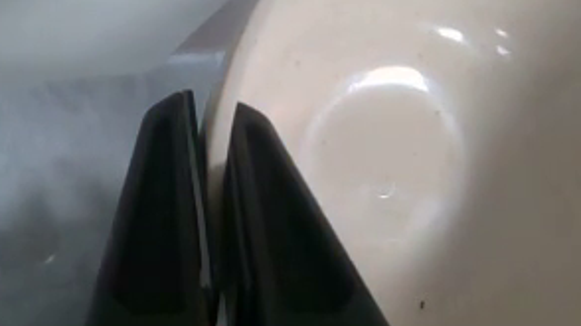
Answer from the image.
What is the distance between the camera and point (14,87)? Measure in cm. 70.7
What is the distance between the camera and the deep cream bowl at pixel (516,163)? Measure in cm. 19.9
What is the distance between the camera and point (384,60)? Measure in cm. 18.4
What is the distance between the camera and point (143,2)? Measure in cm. 45.0
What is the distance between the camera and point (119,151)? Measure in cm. 76.6
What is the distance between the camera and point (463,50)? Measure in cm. 19.0
